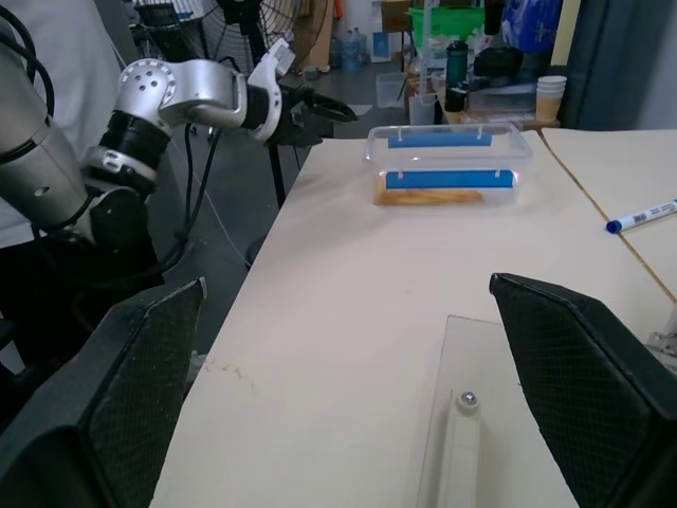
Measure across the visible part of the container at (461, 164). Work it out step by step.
True span ≈ 18.7 cm
Edge pixels: (364, 164), (528, 164)
Span in the image = 528 - 364 = 164 px
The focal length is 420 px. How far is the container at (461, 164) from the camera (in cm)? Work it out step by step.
Depth = focal length * true span / span in the image = 420 * 18.7 / 164 = 47.9 cm
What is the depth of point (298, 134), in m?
0.498
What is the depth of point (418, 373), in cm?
30.4
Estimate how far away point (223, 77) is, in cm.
40.6
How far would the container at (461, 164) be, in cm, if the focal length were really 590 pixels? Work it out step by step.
Depth = focal length * true span / span in the image = 590 * 18.7 / 164 = 67.3 cm
